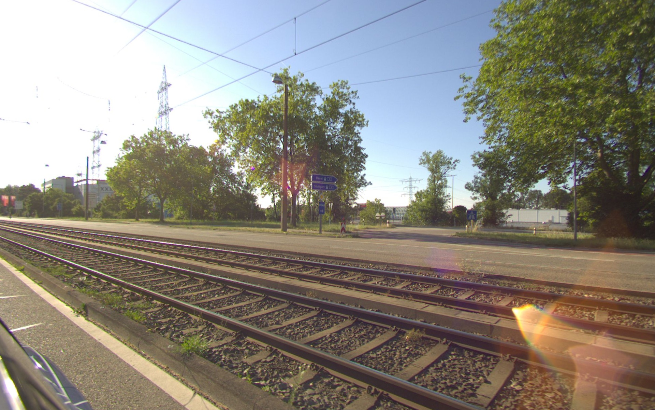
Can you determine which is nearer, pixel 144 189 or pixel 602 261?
pixel 602 261

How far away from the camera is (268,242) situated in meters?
17.8

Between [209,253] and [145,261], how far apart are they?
8.03ft

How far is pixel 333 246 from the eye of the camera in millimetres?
16274

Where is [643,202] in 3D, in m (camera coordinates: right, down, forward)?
(19.52, -0.06, 20.67)

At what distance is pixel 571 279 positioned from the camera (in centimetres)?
772

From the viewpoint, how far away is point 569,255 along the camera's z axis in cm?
1359

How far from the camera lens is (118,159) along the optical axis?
188ft

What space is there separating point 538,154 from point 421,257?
13826 millimetres

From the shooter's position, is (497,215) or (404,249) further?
(497,215)

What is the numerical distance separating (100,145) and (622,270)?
40.8 meters

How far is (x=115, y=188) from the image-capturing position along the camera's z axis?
53896mm

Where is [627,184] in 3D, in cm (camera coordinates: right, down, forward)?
(2101, -128, 2342)

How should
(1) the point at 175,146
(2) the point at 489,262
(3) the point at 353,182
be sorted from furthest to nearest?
1. (1) the point at 175,146
2. (3) the point at 353,182
3. (2) the point at 489,262

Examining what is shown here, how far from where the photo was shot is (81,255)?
12.9 meters

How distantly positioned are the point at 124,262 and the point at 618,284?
12890 millimetres

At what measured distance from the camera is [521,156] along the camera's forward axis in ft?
67.3

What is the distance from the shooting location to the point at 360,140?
30.9m

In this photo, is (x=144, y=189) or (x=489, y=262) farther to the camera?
(x=144, y=189)

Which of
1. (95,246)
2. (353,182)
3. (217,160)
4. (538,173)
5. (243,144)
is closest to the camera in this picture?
(95,246)

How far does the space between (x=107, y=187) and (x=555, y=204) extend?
2408 inches

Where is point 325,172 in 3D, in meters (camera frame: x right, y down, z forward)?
(0.27, -2.53, 27.92)

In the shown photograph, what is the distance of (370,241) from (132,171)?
43457mm
